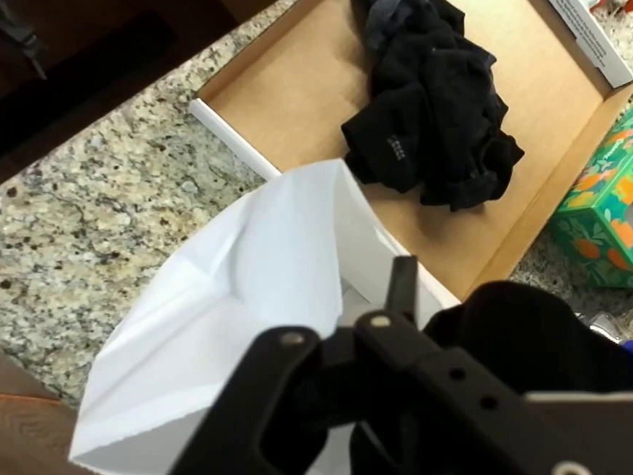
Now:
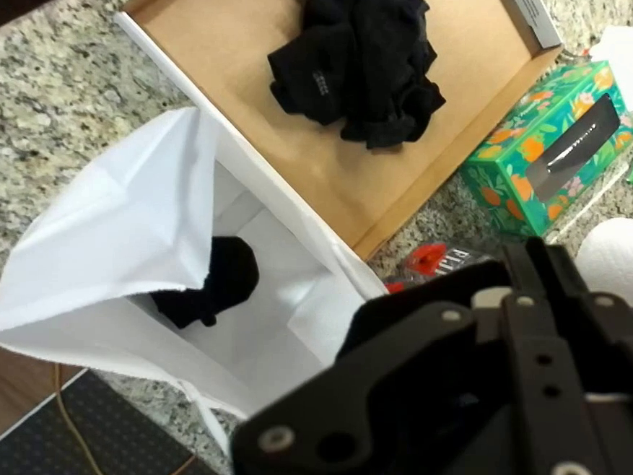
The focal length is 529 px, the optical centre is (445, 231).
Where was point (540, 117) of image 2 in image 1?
[630, 155]
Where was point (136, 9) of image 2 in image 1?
[209, 95]
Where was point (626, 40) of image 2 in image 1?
out of view
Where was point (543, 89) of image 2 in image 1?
[623, 128]
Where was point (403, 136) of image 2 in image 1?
[487, 193]
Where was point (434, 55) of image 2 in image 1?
[506, 108]
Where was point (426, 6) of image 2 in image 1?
[493, 58]
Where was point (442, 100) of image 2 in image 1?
[520, 152]
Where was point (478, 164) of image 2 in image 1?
[570, 215]
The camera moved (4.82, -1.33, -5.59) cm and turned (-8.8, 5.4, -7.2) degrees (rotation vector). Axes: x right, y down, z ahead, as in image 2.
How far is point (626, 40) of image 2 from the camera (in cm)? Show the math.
Same point in image 1: out of view, so can't triangulate
Depth by eye ≈ 81.3 cm
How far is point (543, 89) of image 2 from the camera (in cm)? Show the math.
Same point in image 1: (623, 128)
Lens distortion: small
Without the rotation = (623, 128) rotated by (8.8, -5.4, 7.2) degrees = (591, 66)
Parallax in x = 591 - 543 = 48 px
Pixels from centre = 591 - 445 = 146 px
Depth = (focal length × move right - pixels from centre × move ahead) / parallax = (529 × 4.82 - 146 × (-5.59)) / 48 = (2549.78 - (-816.14)) / 48 = 3365.92 / 48 = 70.1 cm
